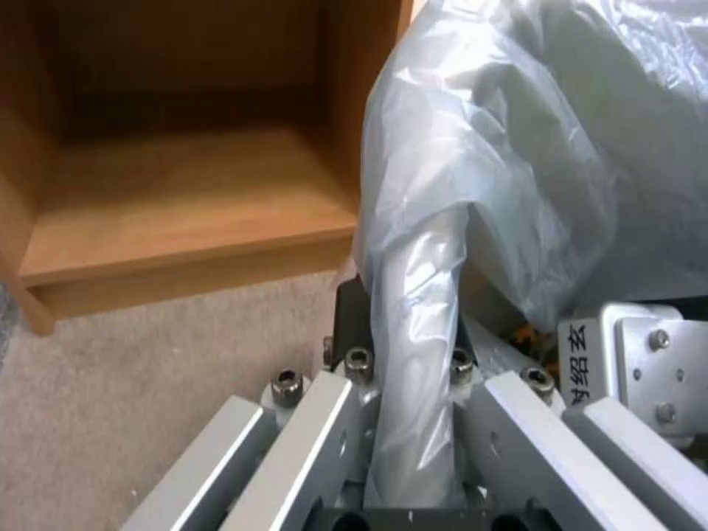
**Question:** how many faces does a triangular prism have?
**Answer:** 5 faces

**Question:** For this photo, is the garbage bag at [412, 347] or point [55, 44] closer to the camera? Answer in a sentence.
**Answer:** The garbage bag at [412, 347] is nearer.

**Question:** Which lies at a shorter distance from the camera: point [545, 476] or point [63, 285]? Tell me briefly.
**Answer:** Should be point [545, 476].

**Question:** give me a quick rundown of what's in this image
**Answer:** A gripper with metal jaws is holding a bunched-up translucent plastic bag, with an open wooden cabinet or shelf behind it on a beige-grey floor.

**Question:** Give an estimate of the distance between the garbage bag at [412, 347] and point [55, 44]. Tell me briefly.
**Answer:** Around 61.4 centimetres.

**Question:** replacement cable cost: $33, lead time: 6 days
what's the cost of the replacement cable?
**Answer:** $33

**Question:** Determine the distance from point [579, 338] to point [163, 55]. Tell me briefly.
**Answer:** Best guess: 61.3 centimetres.

